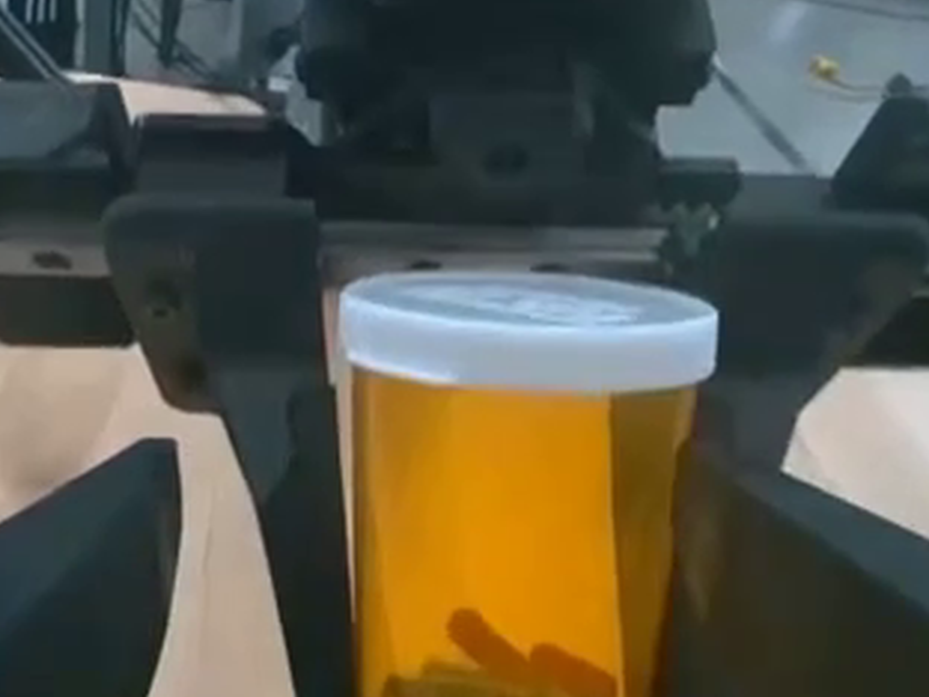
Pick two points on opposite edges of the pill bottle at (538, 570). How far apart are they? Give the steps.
True size ≈ 3.5 cm
Edges: (355, 570), (668, 570)
Apparent size = 668 − 355 = 313 px
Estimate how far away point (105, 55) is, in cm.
172.0
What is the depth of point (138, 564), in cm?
9.3
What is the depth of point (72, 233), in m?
0.149
